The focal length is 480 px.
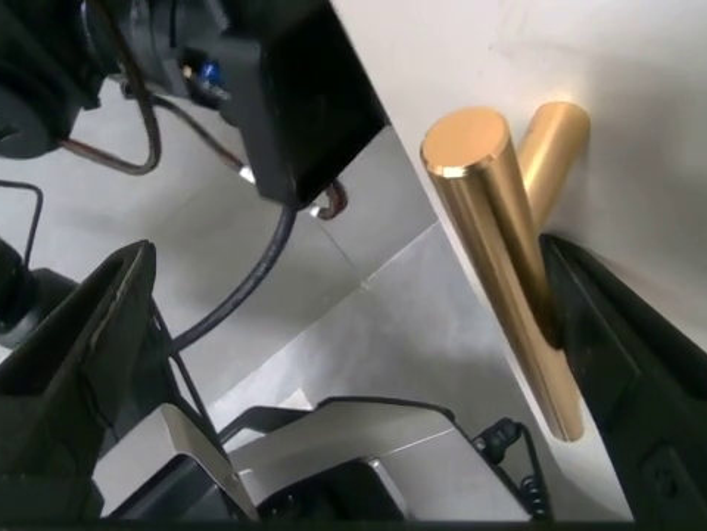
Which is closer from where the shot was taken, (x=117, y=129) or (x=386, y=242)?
(x=117, y=129)

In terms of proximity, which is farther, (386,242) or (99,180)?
(386,242)

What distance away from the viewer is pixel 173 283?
70.0cm

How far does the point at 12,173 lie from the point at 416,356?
0.657 meters

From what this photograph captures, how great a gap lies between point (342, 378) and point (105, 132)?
575 mm

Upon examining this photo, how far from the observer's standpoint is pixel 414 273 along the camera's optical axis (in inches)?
36.37

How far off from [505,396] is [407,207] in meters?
0.328

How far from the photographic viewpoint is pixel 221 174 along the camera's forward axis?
0.627 meters

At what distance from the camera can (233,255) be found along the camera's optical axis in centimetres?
71.9

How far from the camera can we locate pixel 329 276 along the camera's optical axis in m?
0.833

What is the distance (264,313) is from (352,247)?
0.622 feet

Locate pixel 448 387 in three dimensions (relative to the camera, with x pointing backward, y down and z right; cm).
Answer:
(-79.6, 19.7, 15.1)

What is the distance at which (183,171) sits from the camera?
1.962 ft

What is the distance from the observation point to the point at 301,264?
78.7cm

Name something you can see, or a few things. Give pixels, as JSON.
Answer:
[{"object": "handle", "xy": [501, 251]}]

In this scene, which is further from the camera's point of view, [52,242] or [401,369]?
[401,369]

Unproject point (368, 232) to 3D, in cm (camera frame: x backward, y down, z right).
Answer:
(-80.5, -5.5, 2.3)

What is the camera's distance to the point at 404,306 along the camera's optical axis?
90.8 centimetres
